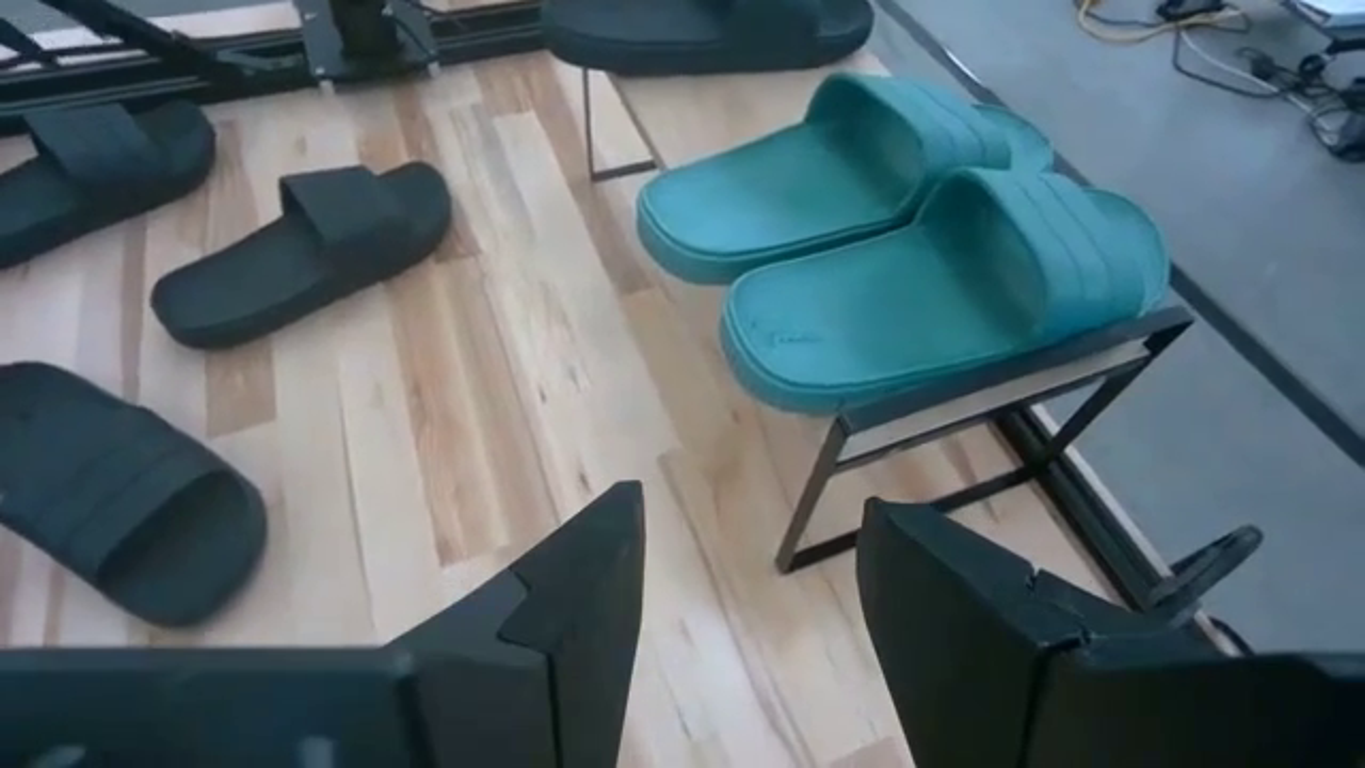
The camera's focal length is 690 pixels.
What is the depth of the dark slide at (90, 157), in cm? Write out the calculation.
Physical size: about 9.6 cm
Endpoints: (70, 109), (116, 221)
Size in the image = sqrt((116 - 70)^2 + (221 - 109)^2) = 121 px
Depth = focal length * physical size / size in the image = 690 * 9.6 / 121 = 54.7 cm
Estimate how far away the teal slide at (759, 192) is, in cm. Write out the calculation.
Physical size: about 21.4 cm
Endpoints: (640, 239), (982, 105)
Size in the image = sqrt((982 - 640)^2 + (239 - 105)^2) = 367 px
Depth = focal length * physical size / size in the image = 690 * 21.4 / 367 = 40.2 cm
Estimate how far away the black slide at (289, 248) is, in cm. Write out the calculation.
Physical size: about 23.7 cm
Endpoints: (153, 310), (443, 179)
Size in the image = sqrt((443 - 153)^2 + (310 - 179)^2) = 318 px
Depth = focal length * physical size / size in the image = 690 * 23.7 / 318 = 51.4 cm
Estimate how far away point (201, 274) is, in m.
0.519
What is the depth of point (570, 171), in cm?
65.4
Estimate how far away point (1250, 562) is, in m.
1.376
